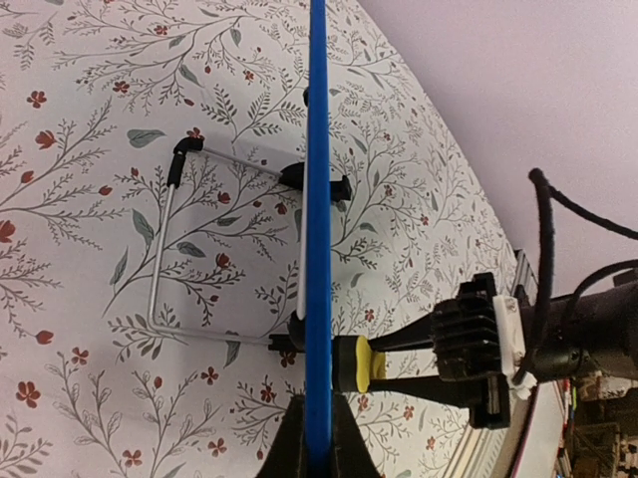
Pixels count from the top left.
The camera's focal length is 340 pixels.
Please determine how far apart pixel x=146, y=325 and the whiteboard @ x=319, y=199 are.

18.2 cm

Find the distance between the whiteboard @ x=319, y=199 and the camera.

8.1 cm

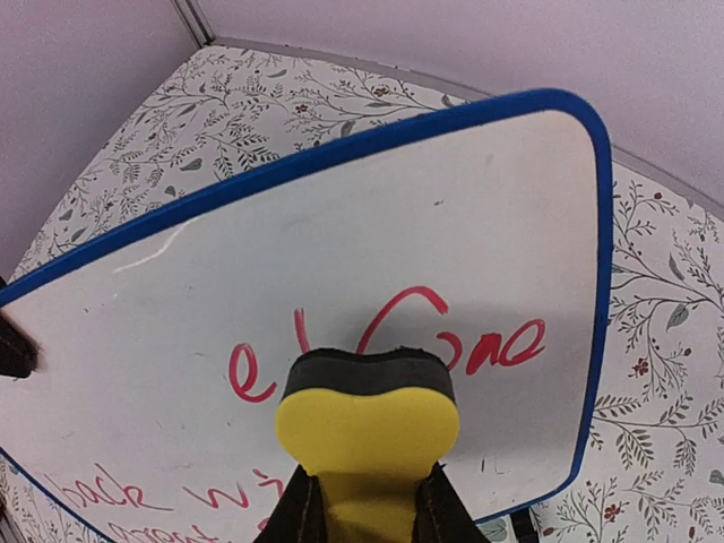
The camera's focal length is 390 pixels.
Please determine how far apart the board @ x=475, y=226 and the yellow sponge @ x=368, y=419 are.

5.2 cm

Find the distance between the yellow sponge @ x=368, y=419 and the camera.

7.2 cm

